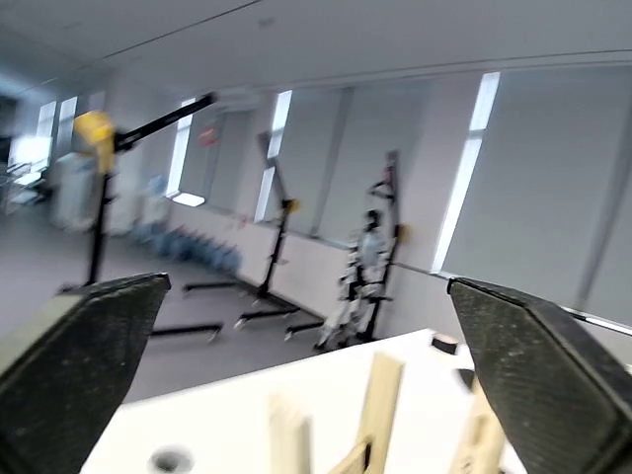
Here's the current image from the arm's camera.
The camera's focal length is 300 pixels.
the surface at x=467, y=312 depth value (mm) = 87
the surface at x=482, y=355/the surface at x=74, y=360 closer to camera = surface at x=74, y=360
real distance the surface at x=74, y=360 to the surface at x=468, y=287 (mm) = 96
